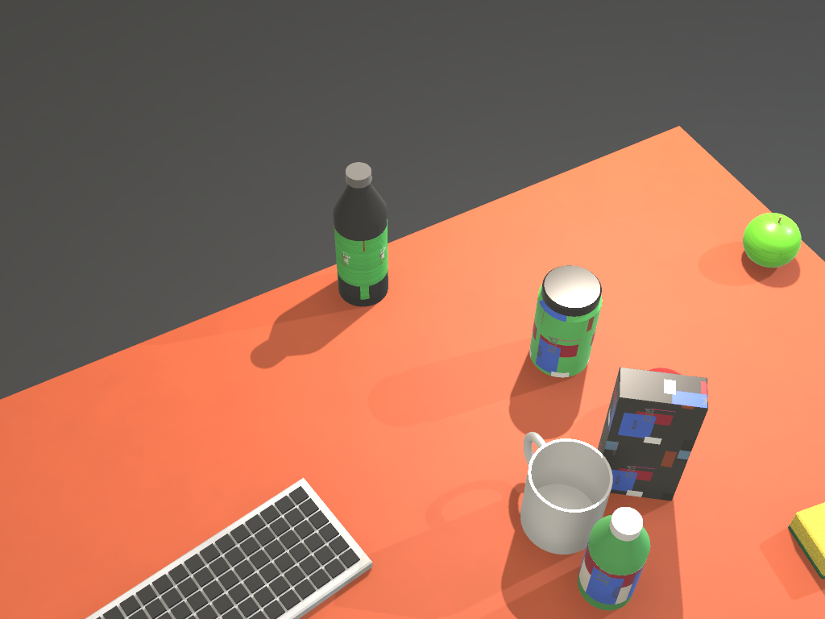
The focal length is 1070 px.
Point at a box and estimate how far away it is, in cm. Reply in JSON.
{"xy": [652, 430], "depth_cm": 109.3}
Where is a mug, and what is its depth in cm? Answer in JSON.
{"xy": [564, 487], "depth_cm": 119.9}
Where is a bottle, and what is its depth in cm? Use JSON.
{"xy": [361, 239], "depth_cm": 127.0}
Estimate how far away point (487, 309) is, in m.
1.367
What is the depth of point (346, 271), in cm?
132.2
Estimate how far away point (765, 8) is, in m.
2.920
